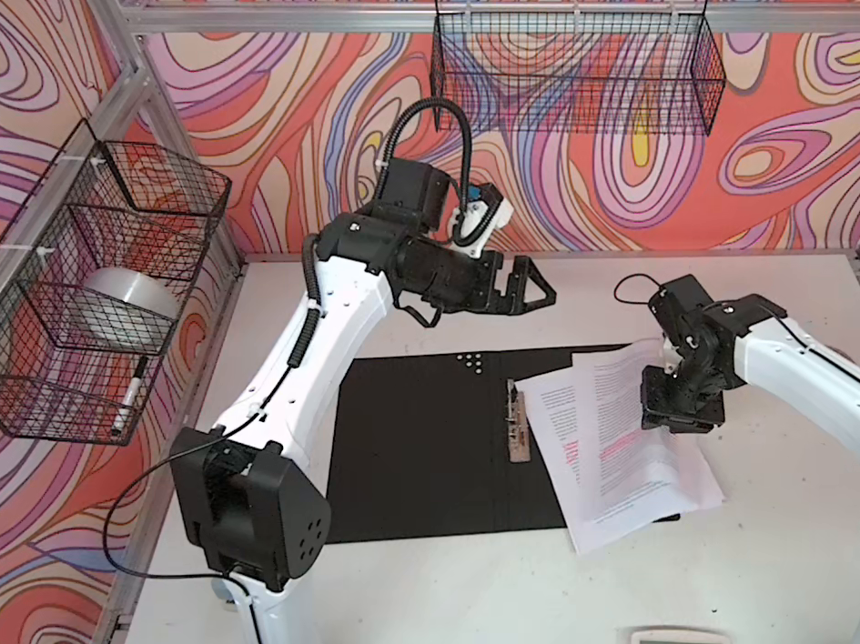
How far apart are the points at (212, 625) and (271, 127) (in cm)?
73.2
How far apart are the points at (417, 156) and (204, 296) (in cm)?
45.7
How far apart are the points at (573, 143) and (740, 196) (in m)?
0.321
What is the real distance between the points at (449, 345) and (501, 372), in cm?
10.4
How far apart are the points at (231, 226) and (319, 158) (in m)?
0.236
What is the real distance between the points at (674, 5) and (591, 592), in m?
0.798
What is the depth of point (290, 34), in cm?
96.2
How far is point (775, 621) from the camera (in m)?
0.828
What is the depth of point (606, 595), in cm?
85.4
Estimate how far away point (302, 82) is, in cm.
101.5
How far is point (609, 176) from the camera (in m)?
1.162
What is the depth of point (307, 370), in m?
0.514
